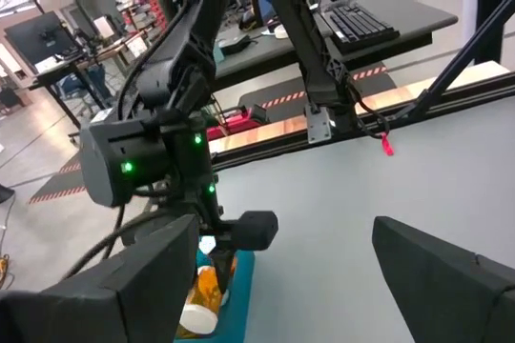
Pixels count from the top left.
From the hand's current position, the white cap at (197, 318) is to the left.
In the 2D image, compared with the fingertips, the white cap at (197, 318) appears lower.
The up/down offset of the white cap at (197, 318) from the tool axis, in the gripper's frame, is 21.1 cm down.
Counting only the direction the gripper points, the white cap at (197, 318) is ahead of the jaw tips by 16.8 cm.
